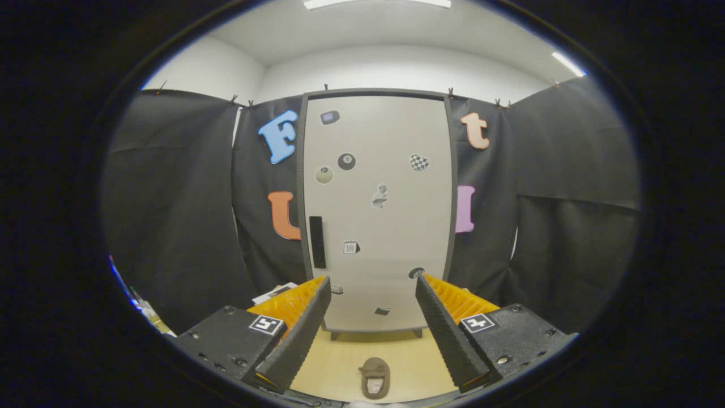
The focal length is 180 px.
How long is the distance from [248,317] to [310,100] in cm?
54.9

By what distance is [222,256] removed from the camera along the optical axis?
0.846m

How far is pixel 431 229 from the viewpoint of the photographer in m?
0.448

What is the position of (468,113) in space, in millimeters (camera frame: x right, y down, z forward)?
(678, -719, 935)

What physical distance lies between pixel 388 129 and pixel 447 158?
176 mm

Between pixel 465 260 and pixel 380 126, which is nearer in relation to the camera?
pixel 380 126

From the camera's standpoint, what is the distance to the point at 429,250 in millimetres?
454

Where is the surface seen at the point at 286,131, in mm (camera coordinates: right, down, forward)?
(-508, -533, 966)

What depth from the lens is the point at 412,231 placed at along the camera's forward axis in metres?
0.448

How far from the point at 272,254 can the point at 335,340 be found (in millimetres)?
760

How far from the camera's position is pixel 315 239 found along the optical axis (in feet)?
1.448

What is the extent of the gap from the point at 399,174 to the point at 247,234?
109.9 cm

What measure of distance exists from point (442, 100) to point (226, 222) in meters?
1.323

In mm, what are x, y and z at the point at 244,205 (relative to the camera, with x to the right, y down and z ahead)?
(-802, 1, 990)

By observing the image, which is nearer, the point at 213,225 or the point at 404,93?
the point at 404,93

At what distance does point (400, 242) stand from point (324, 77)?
1399 mm

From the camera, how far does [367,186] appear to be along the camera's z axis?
43.5 centimetres

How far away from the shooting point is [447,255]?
45.8 centimetres

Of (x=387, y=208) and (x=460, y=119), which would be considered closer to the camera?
(x=387, y=208)

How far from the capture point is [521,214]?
875mm

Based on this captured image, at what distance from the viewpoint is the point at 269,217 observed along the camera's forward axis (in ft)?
3.400
